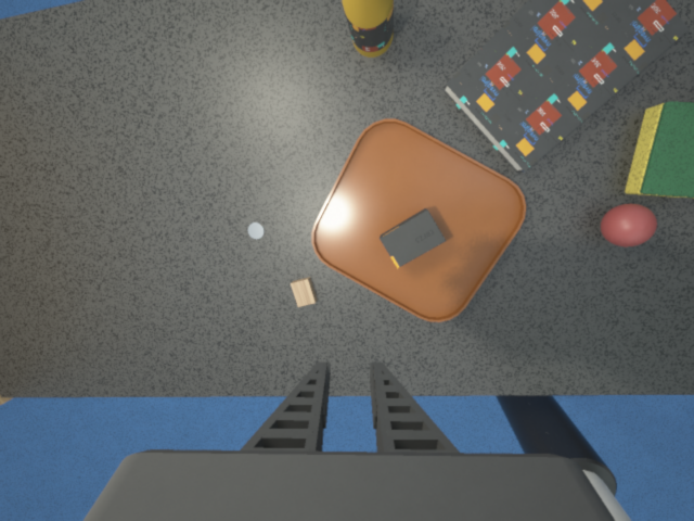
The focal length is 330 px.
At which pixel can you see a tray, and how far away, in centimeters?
(397, 191), 40.4 centimeters

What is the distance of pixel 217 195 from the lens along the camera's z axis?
440 mm

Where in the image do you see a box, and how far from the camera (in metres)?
(412, 238), 0.378 metres

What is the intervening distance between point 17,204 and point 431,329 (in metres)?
0.629

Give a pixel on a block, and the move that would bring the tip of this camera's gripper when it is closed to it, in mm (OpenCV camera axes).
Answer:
(304, 291), offset (-59, -7, 290)

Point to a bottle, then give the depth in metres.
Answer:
(370,25), 0.307 metres

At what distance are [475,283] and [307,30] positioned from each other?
366mm

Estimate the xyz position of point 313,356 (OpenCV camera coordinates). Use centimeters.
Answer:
(-4.8, 13.8, 47.0)

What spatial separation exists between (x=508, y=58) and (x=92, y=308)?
2.136 feet

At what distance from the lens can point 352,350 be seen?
45.9cm

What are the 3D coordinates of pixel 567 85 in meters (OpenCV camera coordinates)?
(0.228, -0.181, 0.338)

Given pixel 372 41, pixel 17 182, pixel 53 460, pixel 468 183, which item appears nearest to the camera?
pixel 372 41

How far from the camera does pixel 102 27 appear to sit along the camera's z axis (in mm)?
416

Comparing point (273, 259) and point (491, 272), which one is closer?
point (491, 272)

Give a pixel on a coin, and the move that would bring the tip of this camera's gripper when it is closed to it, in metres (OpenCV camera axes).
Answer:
(256, 230), offset (-0.123, -0.089, 0.293)

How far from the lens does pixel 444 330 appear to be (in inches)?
17.13

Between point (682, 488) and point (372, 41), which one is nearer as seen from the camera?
point (372, 41)

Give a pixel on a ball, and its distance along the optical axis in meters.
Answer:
(628, 225), 0.340 meters

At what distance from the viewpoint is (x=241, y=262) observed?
45.5 centimetres

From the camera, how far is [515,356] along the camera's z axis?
429mm

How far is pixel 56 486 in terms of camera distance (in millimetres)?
1809

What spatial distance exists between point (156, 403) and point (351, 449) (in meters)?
0.972

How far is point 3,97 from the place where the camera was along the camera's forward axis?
45.4 centimetres
